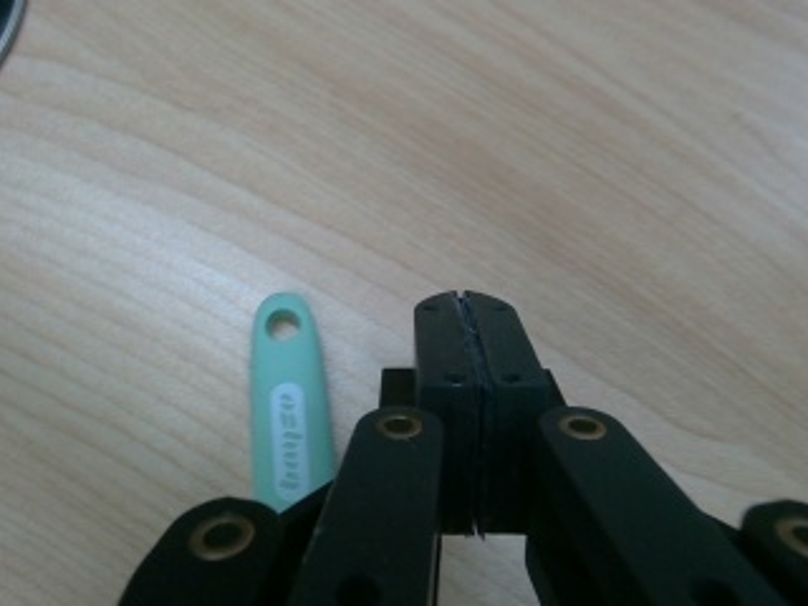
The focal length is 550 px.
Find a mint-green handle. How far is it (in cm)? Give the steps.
Position in the image: (289, 407)
Edges: (251, 403), (327, 400)
Size in the image = sqrt((327 - 251)^2 + (403 - 400)^2) = 76 px
Physical size: about 1.7 cm
Depth = focal length * physical size / size in the image = 550 * 1.7 / 76 = 12.3 cm
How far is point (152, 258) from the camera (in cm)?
13.7
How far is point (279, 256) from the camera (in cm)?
14.1
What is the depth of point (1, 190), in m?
0.14
